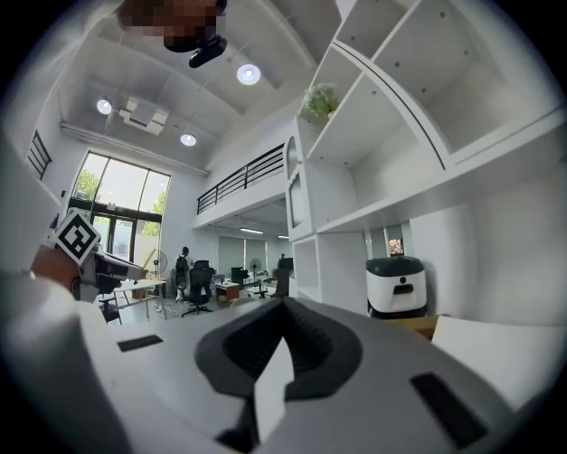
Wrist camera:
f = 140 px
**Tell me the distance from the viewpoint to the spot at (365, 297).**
0.48 m

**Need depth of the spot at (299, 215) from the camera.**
0.63 m

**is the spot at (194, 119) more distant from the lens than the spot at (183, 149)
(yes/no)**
No

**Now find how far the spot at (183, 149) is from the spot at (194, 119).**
1.29 m

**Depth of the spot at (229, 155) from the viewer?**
4.14 m

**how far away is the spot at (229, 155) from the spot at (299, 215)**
4.66 m

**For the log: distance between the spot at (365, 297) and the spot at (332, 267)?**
0.22 m

